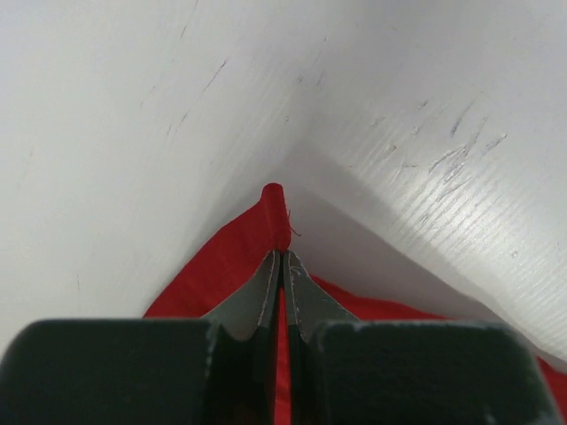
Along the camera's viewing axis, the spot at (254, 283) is 10.4 cm out.
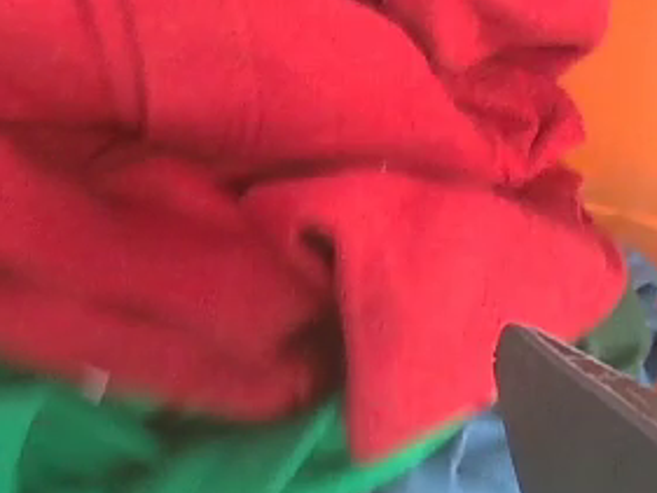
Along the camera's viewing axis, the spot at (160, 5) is 19.2 cm out.
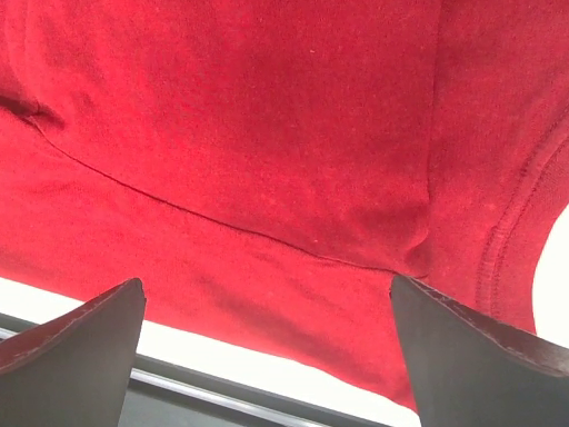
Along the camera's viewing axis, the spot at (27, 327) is 29.6 cm out.
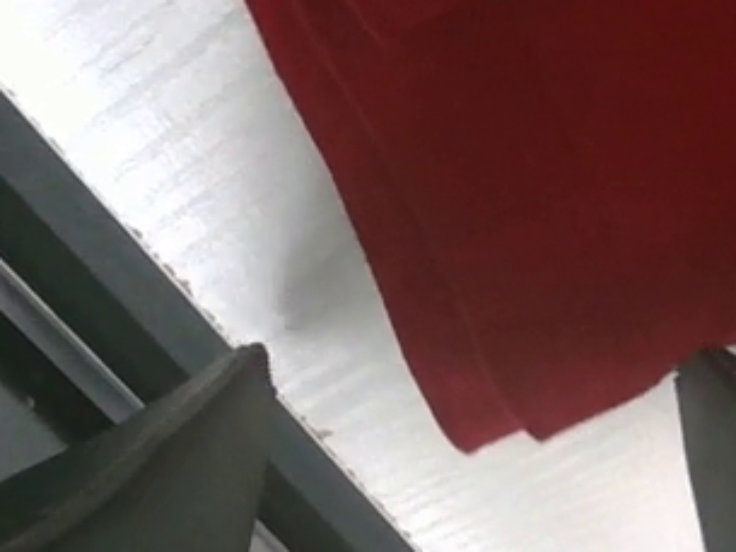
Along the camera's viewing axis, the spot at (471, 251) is 14.7 cm out.
